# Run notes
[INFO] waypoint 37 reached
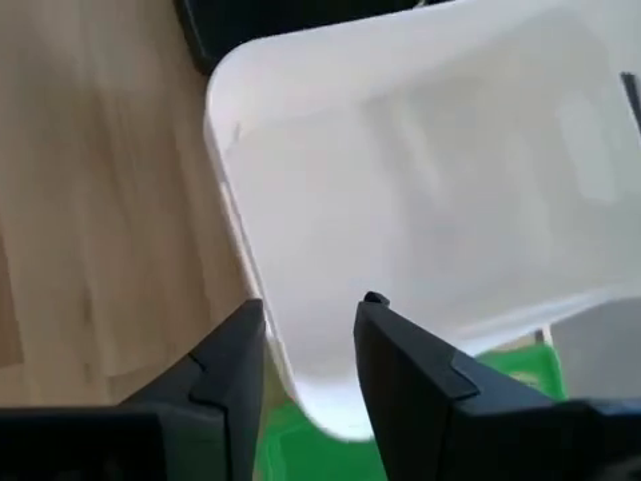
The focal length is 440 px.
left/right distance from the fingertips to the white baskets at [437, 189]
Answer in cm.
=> right: 9.7
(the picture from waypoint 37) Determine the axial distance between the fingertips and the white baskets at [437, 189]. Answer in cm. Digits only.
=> 18.1
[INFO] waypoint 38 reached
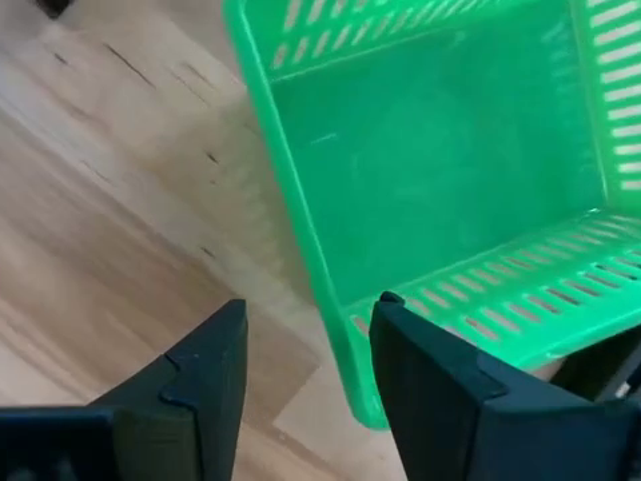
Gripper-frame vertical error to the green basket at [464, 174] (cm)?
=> up: 2.1
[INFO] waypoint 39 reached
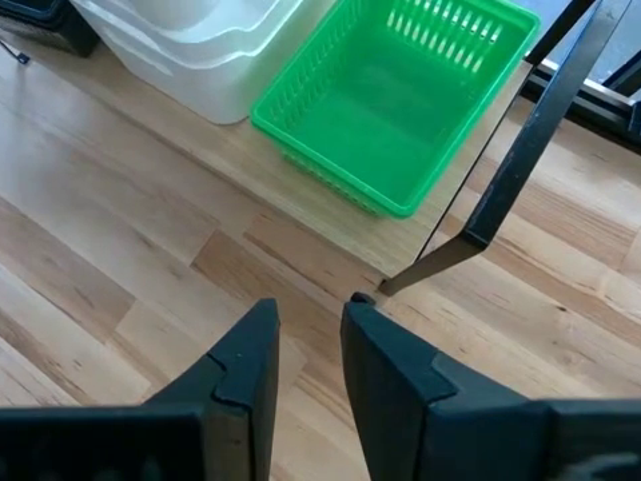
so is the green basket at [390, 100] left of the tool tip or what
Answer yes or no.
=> No.
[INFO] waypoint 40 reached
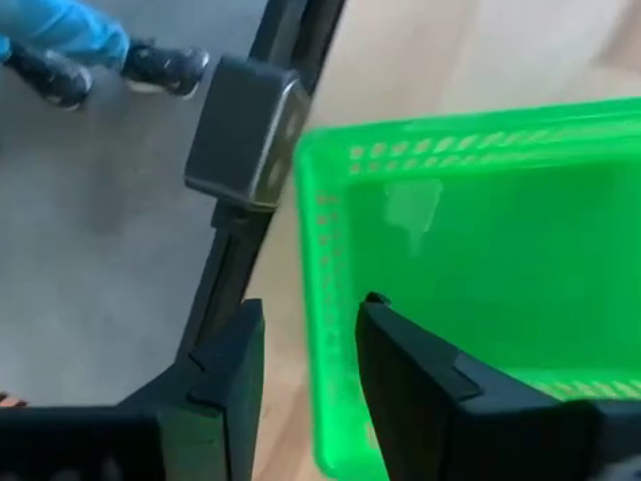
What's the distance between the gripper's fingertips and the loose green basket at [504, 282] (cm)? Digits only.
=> 11.0
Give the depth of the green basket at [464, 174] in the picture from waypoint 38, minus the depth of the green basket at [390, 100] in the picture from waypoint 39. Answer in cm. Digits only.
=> -15.2
